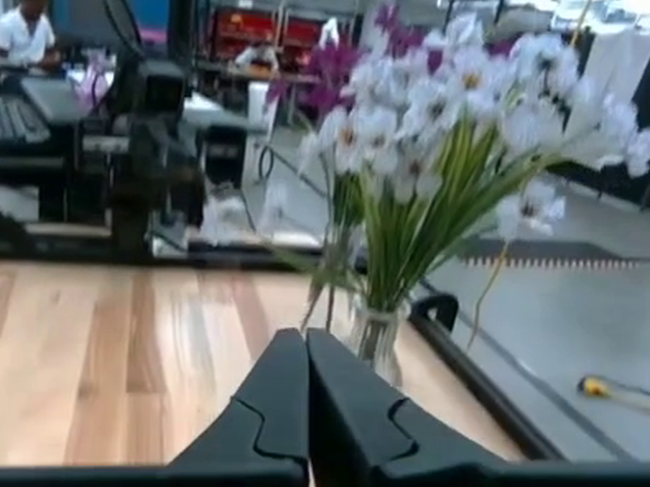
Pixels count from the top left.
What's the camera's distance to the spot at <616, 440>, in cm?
Close to 216.1 cm.

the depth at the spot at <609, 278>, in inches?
Close to 157.2 in.

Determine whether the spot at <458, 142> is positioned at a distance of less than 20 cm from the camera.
Nope

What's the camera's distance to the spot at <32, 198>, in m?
Looks like 0.953 m.

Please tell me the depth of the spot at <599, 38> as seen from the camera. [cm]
It's roughly 542.3 cm from the lens.

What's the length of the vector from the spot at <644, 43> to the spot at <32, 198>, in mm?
That's roughly 5699 mm.

